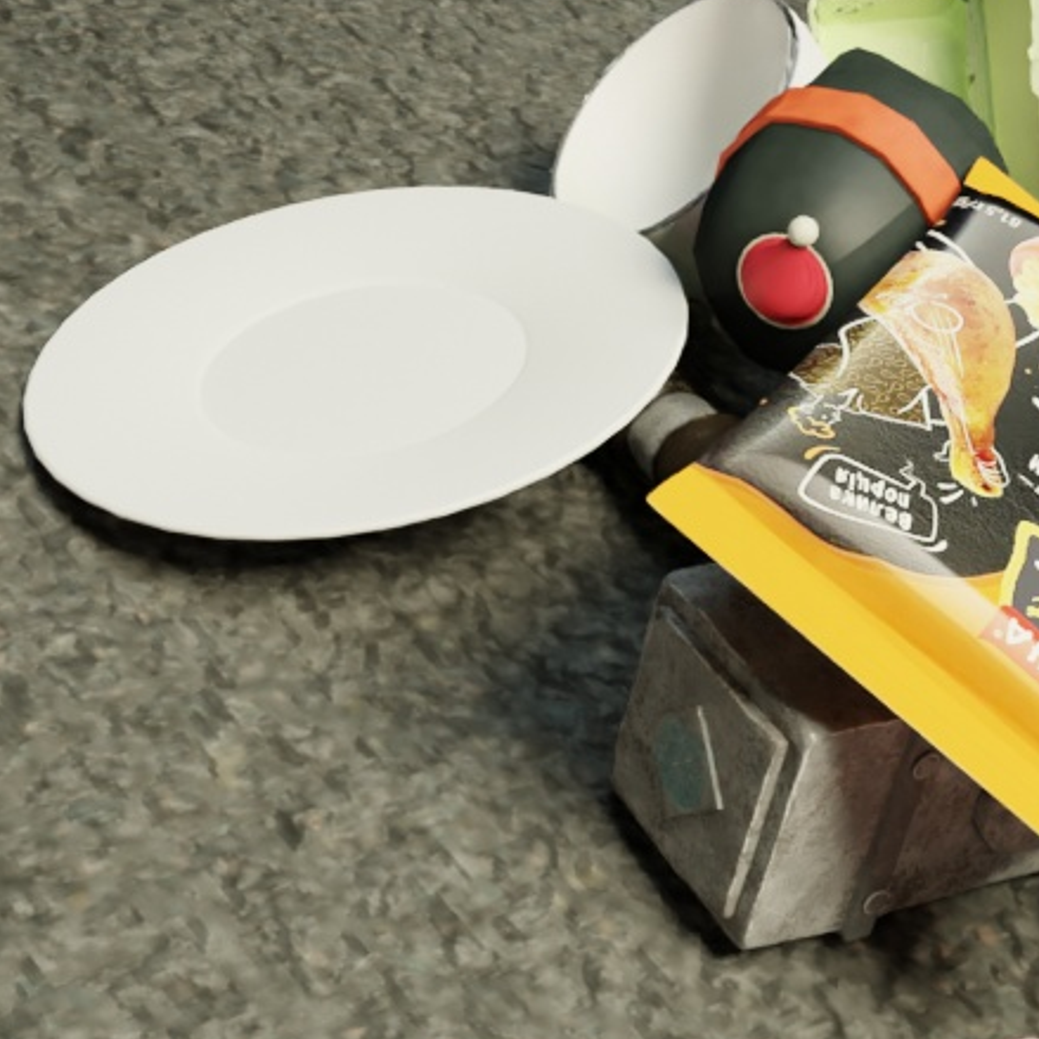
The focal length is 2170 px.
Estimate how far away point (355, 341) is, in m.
0.683
